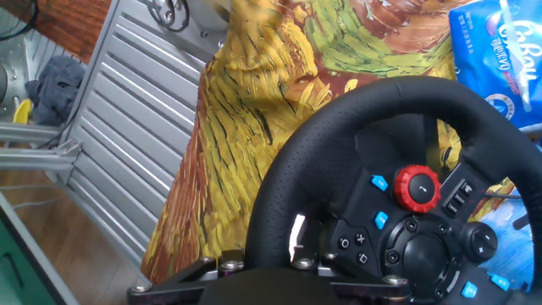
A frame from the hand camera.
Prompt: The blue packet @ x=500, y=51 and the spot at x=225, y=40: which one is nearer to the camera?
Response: blue packet @ x=500, y=51

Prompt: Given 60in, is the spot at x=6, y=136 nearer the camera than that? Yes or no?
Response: Yes.

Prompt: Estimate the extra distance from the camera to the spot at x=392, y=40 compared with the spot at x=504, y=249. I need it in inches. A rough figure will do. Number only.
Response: 3

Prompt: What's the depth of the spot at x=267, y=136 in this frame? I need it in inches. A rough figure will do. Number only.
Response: 21

